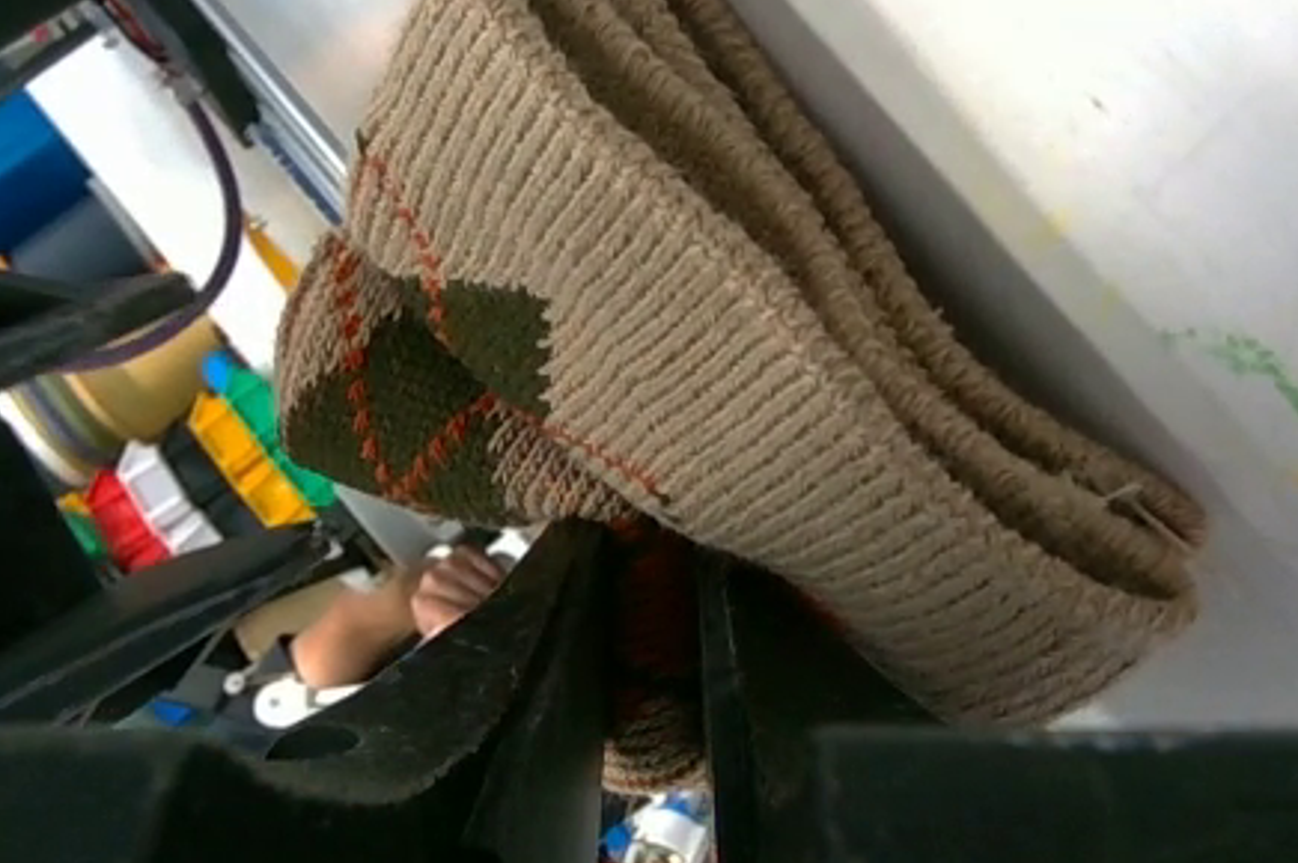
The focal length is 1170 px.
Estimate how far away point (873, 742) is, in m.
0.034
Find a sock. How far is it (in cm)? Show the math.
Position in the image: (710, 316)
Edges: (381, 79), (959, 715)
Span in the image = sqrt((959 - 381)^2 + (715 - 79)^2) = 859 px
Real span: about 7.3 cm
Depth = focal length * real span / span in the image = 1170 * 7.3 / 859 = 9.9 cm
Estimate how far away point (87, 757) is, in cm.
3.4
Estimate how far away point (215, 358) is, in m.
2.189
